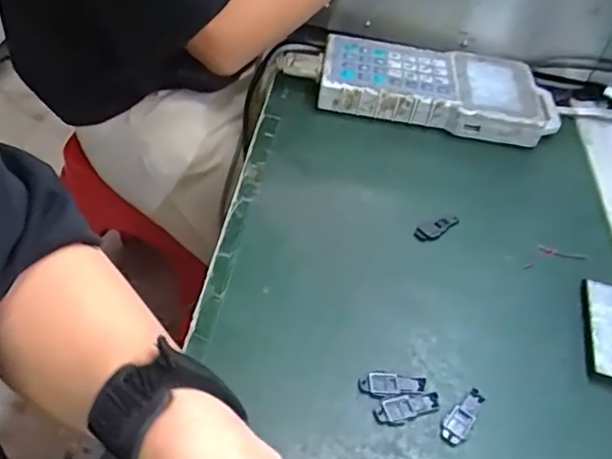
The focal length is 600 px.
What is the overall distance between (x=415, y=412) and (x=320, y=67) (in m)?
0.329

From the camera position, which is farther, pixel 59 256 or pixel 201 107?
pixel 201 107

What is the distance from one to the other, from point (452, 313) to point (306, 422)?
0.124 m

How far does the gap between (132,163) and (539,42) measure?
0.496 meters

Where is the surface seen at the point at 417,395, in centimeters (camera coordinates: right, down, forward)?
(6.6, 9.9, 35.4)

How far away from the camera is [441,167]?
1.716ft

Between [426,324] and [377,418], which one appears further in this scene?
[426,324]

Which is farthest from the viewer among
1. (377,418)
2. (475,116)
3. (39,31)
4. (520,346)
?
(39,31)

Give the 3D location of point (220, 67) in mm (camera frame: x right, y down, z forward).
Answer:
(-73, -139, 514)

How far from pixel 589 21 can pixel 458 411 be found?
0.406m

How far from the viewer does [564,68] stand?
23.67 inches

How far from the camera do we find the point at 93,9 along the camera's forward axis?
55.8cm

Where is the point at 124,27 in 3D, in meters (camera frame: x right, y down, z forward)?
(-0.163, -0.181, 0.541)

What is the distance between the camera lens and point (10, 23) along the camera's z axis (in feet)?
2.241

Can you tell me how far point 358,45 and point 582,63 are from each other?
22.6 centimetres

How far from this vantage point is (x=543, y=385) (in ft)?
1.211

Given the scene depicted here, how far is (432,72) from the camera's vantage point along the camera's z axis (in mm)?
559

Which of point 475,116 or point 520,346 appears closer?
point 520,346

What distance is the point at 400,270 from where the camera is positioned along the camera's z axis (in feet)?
1.397

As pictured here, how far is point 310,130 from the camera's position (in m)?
0.530

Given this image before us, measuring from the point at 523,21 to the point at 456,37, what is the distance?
6.3 cm

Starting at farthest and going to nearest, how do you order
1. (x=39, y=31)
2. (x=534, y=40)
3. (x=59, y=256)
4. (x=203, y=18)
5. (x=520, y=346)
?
(x=39, y=31)
(x=534, y=40)
(x=203, y=18)
(x=520, y=346)
(x=59, y=256)

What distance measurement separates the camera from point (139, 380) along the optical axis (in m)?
0.242
